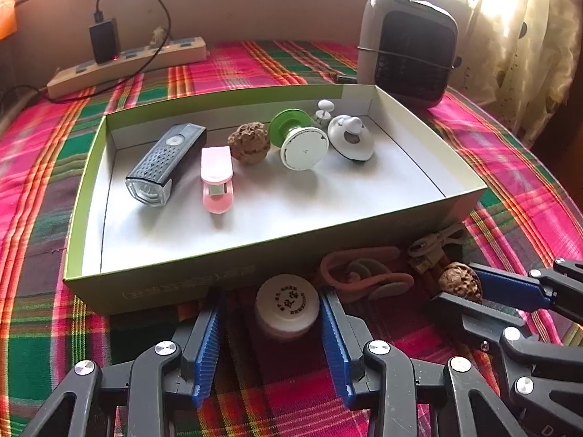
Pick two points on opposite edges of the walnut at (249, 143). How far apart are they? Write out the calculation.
True size ≈ 2.7 cm
Endpoints: (243, 124), (256, 163)
Size in the image = sqrt((256 - 243)^2 + (163 - 124)^2) = 41 px
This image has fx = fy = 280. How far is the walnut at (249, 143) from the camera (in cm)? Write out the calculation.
Distance = focal length * true size / size in the image = 280 * 2.7 / 41 = 18.4 cm
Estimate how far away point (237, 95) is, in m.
0.199
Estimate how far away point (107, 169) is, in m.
0.167
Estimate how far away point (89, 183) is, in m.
0.133
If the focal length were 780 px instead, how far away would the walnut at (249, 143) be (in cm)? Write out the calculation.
Distance = focal length * true size / size in the image = 780 * 2.7 / 41 = 51.4 cm
